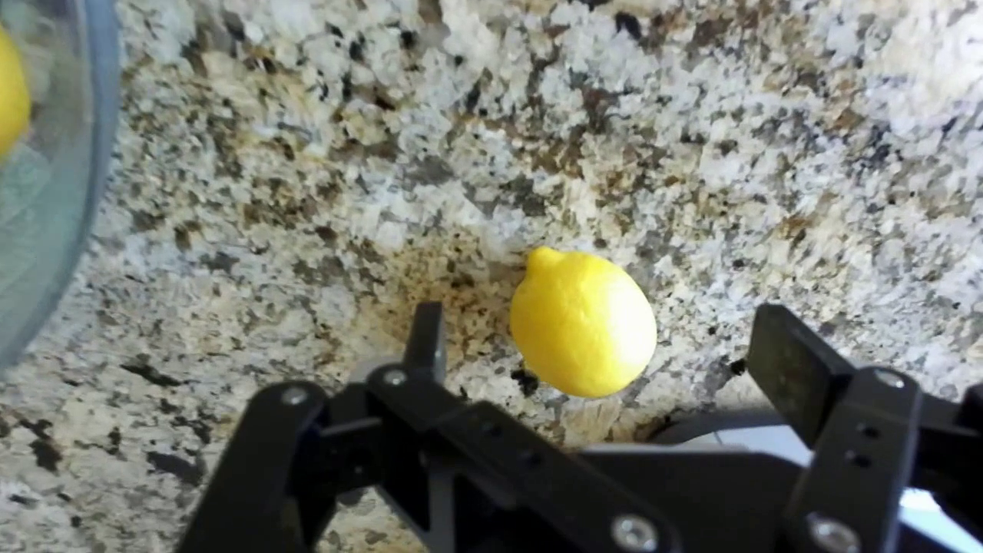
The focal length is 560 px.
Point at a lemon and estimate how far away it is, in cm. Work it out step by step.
Pixel: (581, 321)
Opposite edges: (513, 298), (653, 352)
Apparent size = sqrt((653 - 513)**2 + (352 - 298)**2) = 150 px
Physical size ~ 6.1 cm
Distance = focal length * physical size / apparent size = 560 * 6.1 / 150 = 22.8 cm
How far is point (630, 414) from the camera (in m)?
0.31
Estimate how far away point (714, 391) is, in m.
0.31
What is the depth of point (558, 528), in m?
0.07
